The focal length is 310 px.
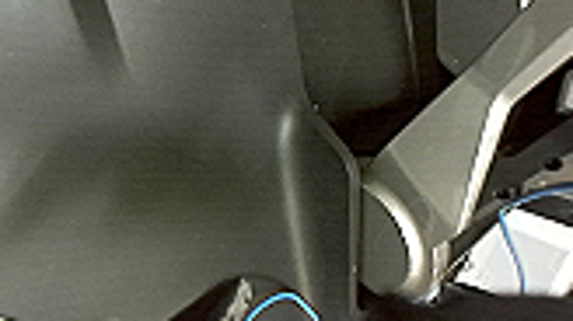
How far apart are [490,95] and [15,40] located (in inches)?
9.11

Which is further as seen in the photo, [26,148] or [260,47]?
[260,47]

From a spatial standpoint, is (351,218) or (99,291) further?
(351,218)

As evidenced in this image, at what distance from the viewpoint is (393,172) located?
225 millimetres

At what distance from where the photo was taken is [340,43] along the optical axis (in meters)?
0.299

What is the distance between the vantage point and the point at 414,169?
8.40 inches

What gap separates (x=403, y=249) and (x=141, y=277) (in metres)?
0.178

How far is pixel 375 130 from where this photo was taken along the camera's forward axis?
32.4cm

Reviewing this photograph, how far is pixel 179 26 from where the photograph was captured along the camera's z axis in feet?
0.595

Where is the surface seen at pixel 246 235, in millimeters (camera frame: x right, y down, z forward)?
(-30, 56, 230)

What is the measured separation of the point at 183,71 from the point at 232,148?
5.7 cm

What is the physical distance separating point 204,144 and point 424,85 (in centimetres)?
28.1

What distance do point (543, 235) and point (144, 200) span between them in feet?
3.404

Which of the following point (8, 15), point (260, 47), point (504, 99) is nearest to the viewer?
point (8, 15)

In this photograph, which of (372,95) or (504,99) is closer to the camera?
(504,99)

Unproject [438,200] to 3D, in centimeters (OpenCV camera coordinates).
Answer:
(10.0, 2.7, 20.6)

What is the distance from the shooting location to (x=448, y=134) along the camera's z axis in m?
0.190

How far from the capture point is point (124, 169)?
0.571ft

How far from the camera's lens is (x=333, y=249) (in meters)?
0.257

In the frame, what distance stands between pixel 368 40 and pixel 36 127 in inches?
11.27

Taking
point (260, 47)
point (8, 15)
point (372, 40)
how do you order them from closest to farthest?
point (8, 15), point (260, 47), point (372, 40)

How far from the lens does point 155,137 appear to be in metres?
0.181

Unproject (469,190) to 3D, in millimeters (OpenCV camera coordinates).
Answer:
(112, 18, 191)
